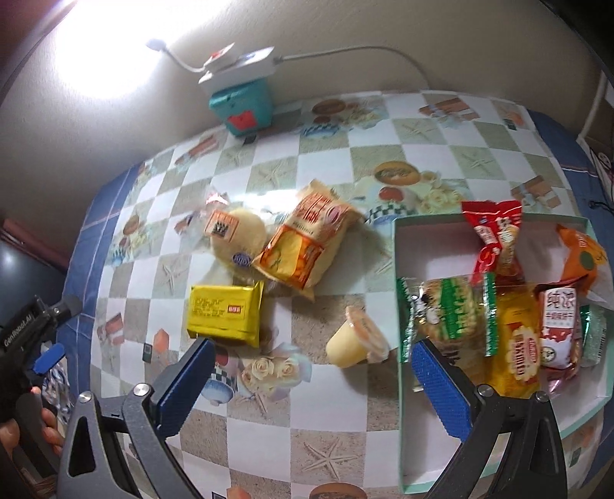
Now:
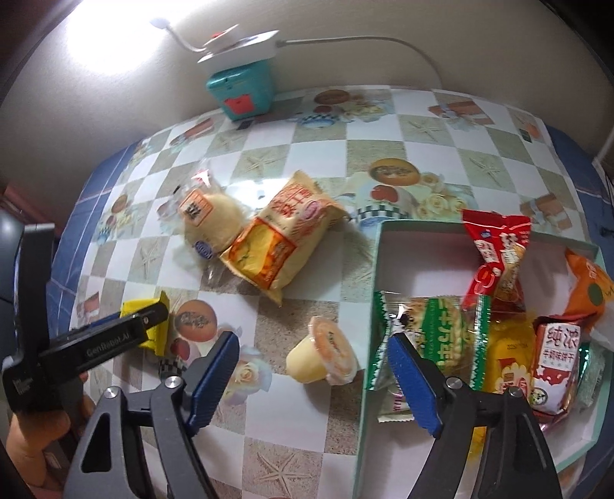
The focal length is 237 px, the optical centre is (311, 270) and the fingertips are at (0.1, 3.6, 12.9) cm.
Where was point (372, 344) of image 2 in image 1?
[400, 324]
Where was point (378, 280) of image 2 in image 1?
[397, 269]
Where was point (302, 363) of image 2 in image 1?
[342, 348]
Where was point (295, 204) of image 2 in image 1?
[318, 211]
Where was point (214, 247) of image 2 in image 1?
[251, 255]
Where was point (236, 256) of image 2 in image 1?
[268, 262]
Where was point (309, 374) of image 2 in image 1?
[350, 358]
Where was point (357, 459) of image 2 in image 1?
[400, 434]
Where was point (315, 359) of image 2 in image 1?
[355, 342]
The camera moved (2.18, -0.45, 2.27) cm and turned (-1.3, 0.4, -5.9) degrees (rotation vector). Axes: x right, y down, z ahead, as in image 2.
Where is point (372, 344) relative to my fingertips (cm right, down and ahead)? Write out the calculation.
Same point in image 1: (400, 324)
Lens distortion: too large to triangulate
Depth by eye ~ 13.9 cm
Right of the camera ~ 3.8 cm
Down from the camera ~ 4.6 cm
From the fingertips = (right, down, depth) - fingertips = (3.8, 4.6, 13.9) - (0.1, 3.6, 12.9) = (3.7, 1.0, 1.0) cm
Would closing now pinch that exact spot? maybe
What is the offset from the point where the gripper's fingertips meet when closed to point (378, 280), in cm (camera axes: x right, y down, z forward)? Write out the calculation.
Same point in image 1: (397, 269)
Lens distortion: too large to triangulate
Depth by eye ~ 16.3 cm
Right of the camera ~ 4.8 cm
Down from the camera ~ 0.7 cm
From the fingertips = (right, down, depth) - fingertips = (4.8, 0.7, 16.3) - (0.1, 3.6, 12.9) = (4.7, -2.9, 3.4) cm
Would closing now pinch that exact spot? no
